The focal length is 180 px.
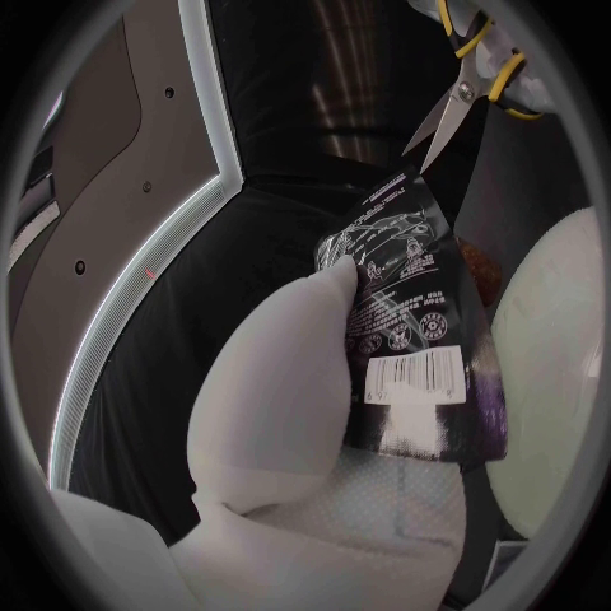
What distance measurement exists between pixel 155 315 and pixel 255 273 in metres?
0.674

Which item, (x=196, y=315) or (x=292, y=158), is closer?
(x=196, y=315)

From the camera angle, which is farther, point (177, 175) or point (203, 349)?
point (177, 175)

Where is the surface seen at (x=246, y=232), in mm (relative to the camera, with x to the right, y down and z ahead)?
(-396, -389, 1051)

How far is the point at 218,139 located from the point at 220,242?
27.33 inches

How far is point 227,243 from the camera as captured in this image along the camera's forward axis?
102.2 centimetres

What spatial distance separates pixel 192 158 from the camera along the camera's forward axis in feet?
3.036

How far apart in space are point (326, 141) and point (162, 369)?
55.99 inches

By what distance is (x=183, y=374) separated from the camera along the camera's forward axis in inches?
24.61

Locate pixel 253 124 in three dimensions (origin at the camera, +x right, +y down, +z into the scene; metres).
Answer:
(-0.395, -1.092, 0.983)

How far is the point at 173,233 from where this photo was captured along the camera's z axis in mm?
991

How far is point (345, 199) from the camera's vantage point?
3.453 ft

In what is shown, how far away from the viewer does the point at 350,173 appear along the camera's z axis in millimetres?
1021

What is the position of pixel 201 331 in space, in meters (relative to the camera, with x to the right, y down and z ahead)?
(-0.499, 0.096, 0.728)

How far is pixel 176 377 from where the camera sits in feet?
2.034

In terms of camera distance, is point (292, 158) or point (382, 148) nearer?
point (382, 148)

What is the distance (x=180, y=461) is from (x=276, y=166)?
155.8 centimetres

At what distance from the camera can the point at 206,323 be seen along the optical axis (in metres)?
0.745

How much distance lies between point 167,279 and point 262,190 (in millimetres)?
937

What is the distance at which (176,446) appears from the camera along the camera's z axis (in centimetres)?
47.6

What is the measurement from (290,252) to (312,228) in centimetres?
19.9
